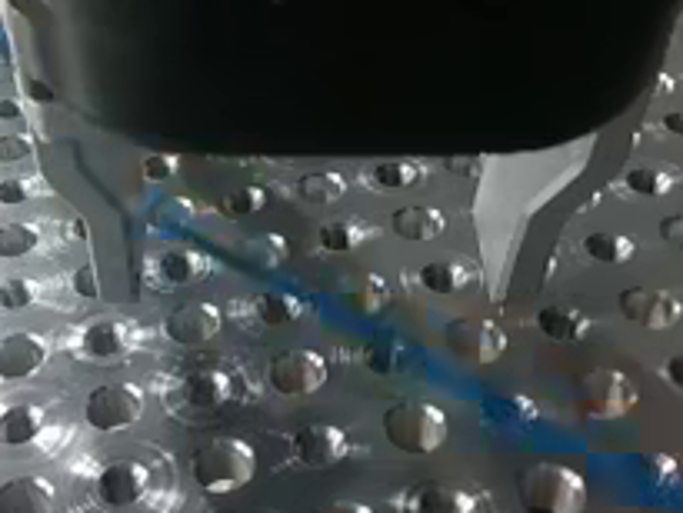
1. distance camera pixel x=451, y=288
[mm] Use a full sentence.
The camera sees pixel x=451, y=288 at a depth of 170 mm.
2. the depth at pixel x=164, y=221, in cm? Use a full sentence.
The depth of pixel x=164, y=221 is 18.3 cm.
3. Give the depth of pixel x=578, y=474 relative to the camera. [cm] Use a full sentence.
Pixel x=578, y=474 is at a depth of 14.4 cm.
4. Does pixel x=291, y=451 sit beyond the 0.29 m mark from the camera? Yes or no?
No.
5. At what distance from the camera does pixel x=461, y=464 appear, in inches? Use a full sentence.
Pixel x=461, y=464 appears at a camera distance of 5.7 in.
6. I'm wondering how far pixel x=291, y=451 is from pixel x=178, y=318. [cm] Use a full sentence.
In the real scene, pixel x=178, y=318 and pixel x=291, y=451 are separated by 3.3 cm, point to point.
